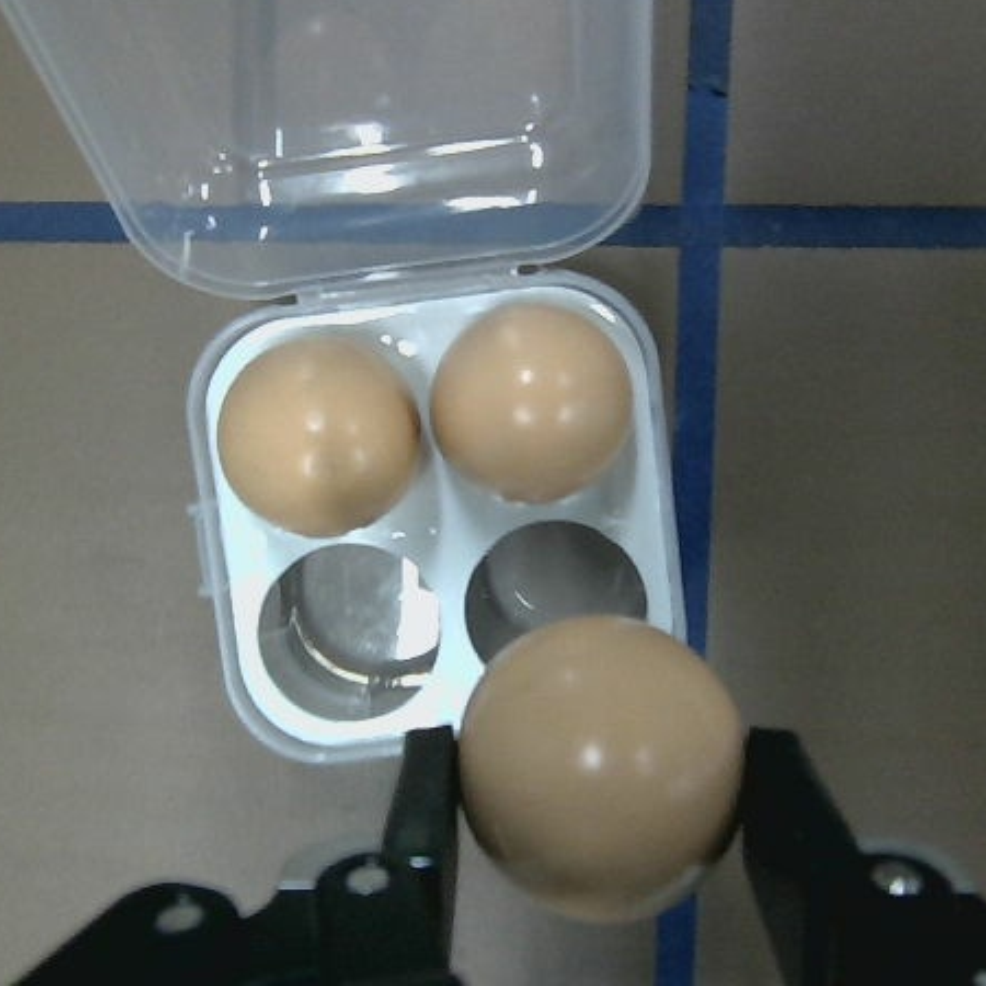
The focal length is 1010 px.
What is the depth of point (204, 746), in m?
0.260
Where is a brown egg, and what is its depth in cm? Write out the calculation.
Position in the image: (316, 426)
Edges: (218, 437), (417, 437)
Apparent span = 417 − 218 = 199 px
Physical span ≈ 4.0 cm
Depth = focal length × physical span ÷ apparent span = 1010 × 4.0 ÷ 199 = 20.3 cm
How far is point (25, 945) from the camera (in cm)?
26.7
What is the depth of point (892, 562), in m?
0.249
